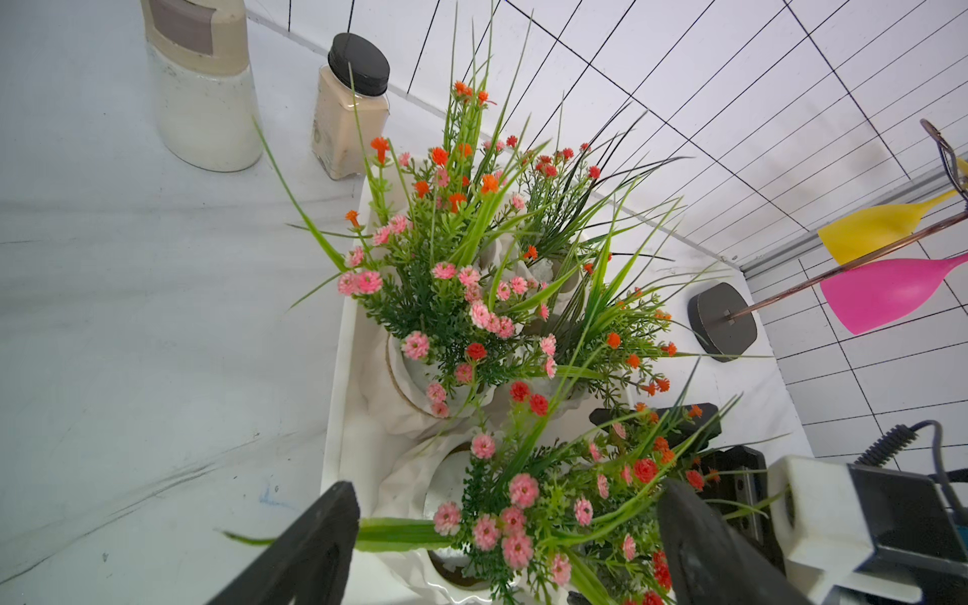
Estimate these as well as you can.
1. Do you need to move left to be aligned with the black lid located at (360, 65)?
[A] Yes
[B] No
A
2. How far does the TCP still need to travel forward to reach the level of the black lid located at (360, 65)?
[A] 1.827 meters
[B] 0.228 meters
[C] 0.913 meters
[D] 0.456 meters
B
